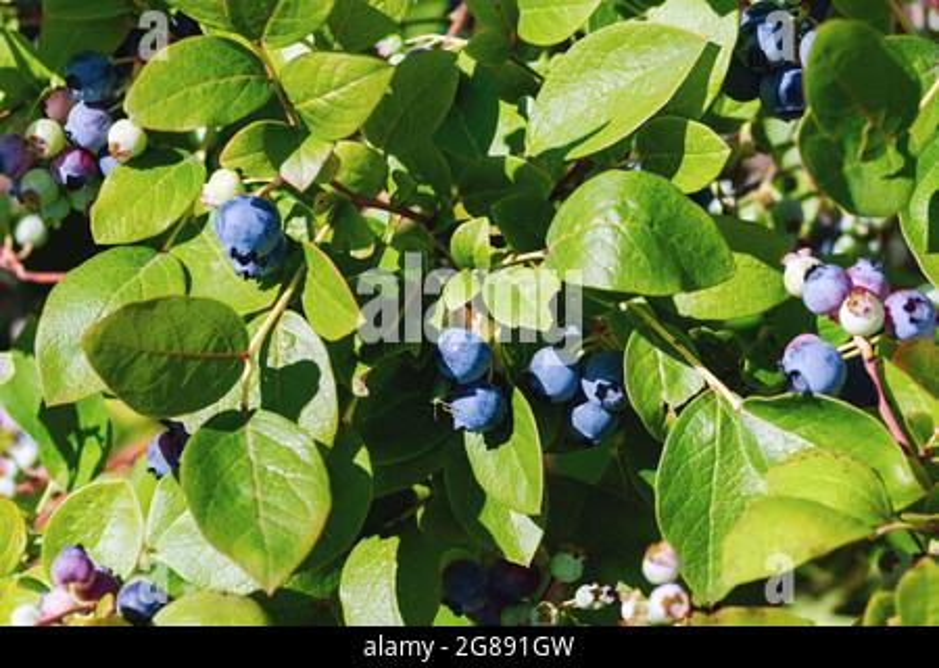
Physically, the ripe blue blueberry at (251, 234) is about 0.6 inches in length.
The ripe blue blueberry at (251, 234) is approximately 0.4 inches in width.
The longest visible dimension of the cluster of blueberries at (543, 378) is 1.5 inches.
A grasp on the berry with bloom coating at (814, 366) requires a jaw opening of about 0.5 inches.
From where the picture was taken, the berry with bloom coating at (814, 366) is about 15.9 inches away.
